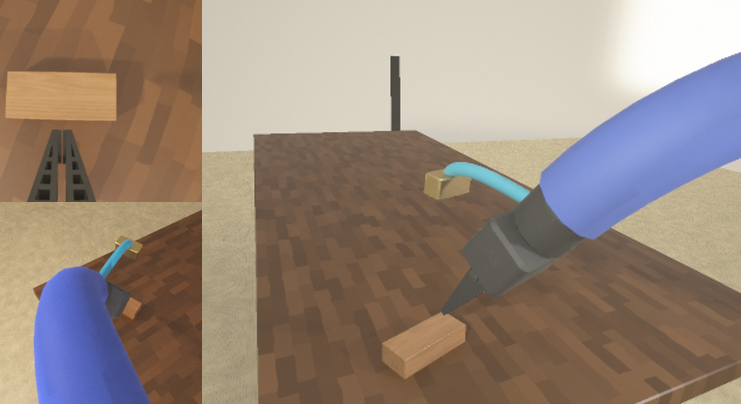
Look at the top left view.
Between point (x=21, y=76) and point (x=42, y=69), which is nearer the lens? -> point (x=21, y=76)
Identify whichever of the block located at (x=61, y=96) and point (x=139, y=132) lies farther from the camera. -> point (x=139, y=132)
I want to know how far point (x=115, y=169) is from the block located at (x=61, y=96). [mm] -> around 92 millimetres
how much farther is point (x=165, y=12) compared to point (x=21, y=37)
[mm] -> around 32 millimetres
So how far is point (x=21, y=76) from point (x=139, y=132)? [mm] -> around 127 millimetres
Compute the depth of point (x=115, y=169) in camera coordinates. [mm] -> around 204 millimetres
